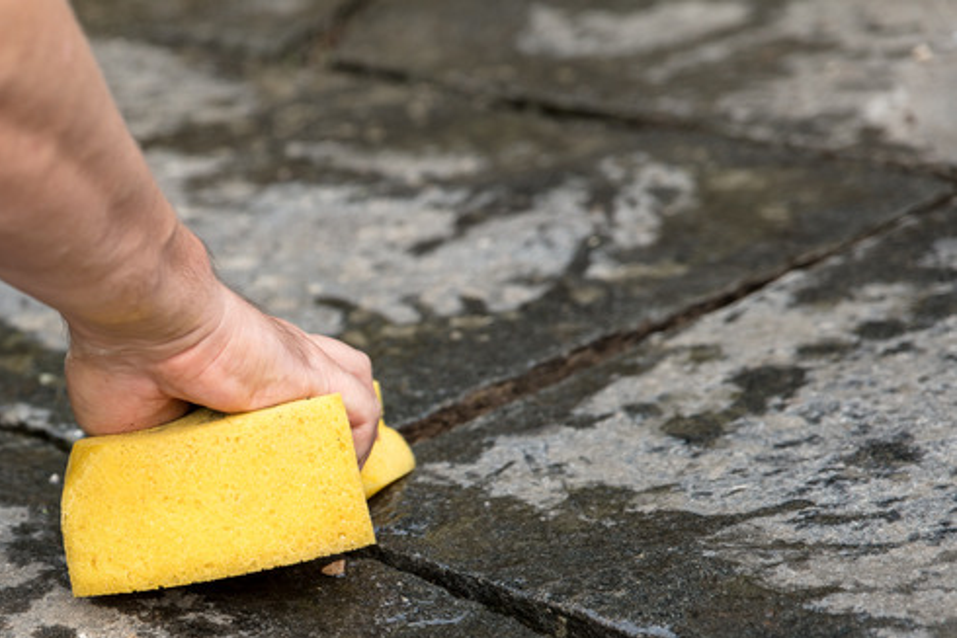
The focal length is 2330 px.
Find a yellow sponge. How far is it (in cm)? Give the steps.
Pixel: (211, 496)
Edge pixels: (63, 527), (356, 469)
Size in pixels = √((356 − 63)² + (527 − 469)²) = 299 px
Physical size ≈ 11.5 cm
Depth = focal length × physical size / size in pixels = 2330 × 11.5 / 299 = 89.6 cm
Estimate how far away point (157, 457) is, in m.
0.896
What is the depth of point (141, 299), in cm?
83.3
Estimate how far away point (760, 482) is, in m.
0.949
